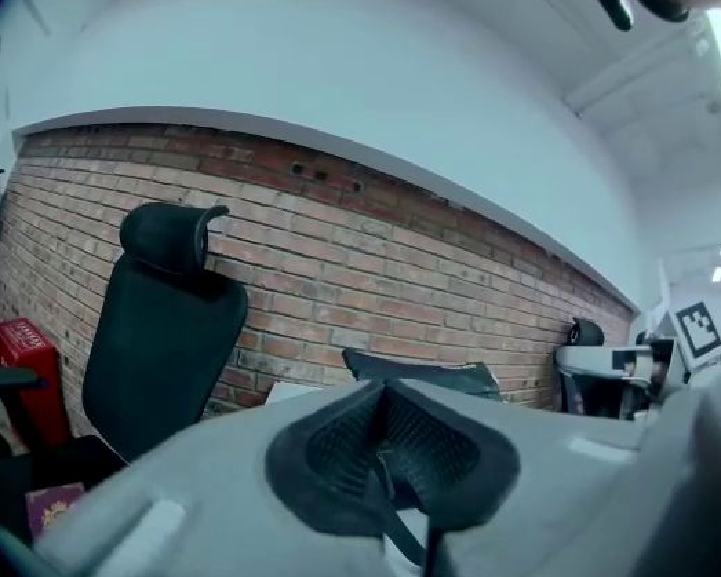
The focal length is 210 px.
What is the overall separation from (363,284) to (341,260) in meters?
0.10

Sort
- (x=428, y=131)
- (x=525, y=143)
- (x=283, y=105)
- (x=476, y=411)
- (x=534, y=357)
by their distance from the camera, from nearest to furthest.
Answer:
(x=476, y=411) < (x=283, y=105) < (x=428, y=131) < (x=525, y=143) < (x=534, y=357)

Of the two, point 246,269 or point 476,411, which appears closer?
point 476,411

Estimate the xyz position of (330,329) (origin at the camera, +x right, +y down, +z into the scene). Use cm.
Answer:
(-8.8, 11.9, 59.4)

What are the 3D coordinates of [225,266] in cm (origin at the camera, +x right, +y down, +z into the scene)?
(-38.2, -6.0, 54.3)

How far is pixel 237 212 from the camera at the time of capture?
1.810 feet

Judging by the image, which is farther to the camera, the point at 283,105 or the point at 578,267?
the point at 578,267

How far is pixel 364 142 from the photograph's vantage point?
0.48m

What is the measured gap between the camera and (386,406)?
0.333ft

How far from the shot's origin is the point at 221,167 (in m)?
0.54

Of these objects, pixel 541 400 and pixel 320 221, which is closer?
pixel 320 221

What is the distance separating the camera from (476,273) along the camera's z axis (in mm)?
694

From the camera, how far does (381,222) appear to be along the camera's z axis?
0.63 meters

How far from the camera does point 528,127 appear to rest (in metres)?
0.63

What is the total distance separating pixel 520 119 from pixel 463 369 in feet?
3.67

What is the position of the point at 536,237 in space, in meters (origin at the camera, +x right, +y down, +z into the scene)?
(0.717, -0.209, 0.660)

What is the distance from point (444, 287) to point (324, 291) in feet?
1.29

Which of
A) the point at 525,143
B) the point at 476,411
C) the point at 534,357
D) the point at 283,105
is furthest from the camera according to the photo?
the point at 534,357

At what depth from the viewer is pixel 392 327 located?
628 millimetres

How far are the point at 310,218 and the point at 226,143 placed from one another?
39.3 cm

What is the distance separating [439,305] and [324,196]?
0.51m

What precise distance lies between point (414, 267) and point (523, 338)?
0.62 meters

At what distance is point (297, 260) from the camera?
582mm
